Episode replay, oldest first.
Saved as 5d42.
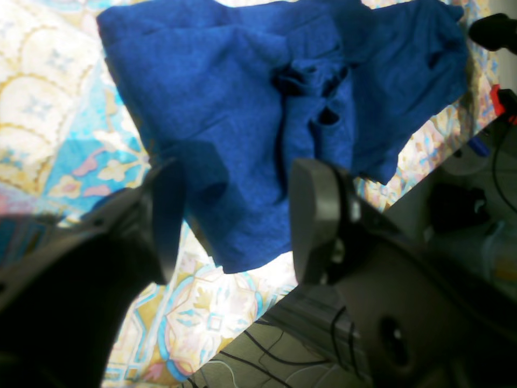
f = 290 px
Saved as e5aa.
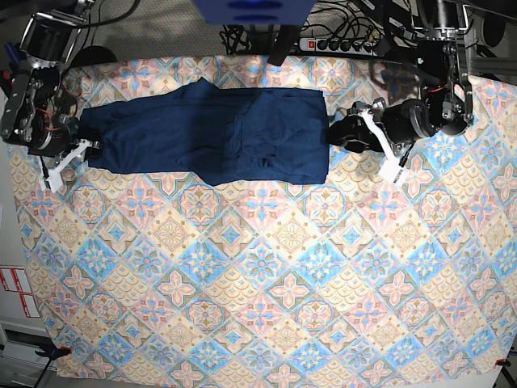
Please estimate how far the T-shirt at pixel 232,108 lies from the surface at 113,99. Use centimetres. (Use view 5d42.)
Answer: 7.1
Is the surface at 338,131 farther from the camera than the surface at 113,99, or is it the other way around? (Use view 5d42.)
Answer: surface at 338,131
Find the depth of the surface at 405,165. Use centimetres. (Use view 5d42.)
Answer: 39.1
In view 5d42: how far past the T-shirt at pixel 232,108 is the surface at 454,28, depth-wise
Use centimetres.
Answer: 21.4
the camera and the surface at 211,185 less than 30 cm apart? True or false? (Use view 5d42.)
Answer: true
